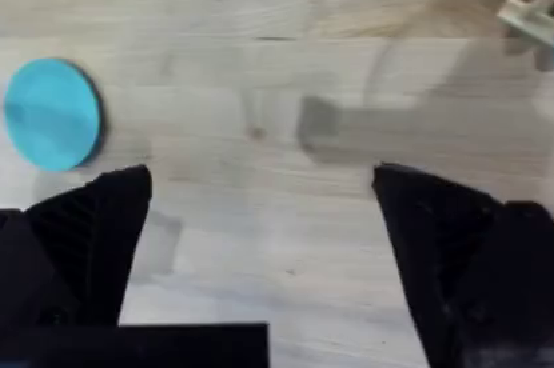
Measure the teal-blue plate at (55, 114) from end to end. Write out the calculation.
Physical span ≈ 11.2 cm
Edge pixels: (54, 59), (54, 170)
Span in the image = 170 − 59 = 111 px
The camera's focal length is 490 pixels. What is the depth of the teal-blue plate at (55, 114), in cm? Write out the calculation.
Depth = focal length × physical span / span in the image = 490 × 11.2 / 111 = 49.4 cm
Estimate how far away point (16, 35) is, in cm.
50.1
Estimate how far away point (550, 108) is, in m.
0.36
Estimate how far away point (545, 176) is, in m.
0.37
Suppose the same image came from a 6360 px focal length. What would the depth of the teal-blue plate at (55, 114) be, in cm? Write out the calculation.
Depth = focal length × physical span / span in the image = 6360 × 11.2 / 111 = 641.7 cm
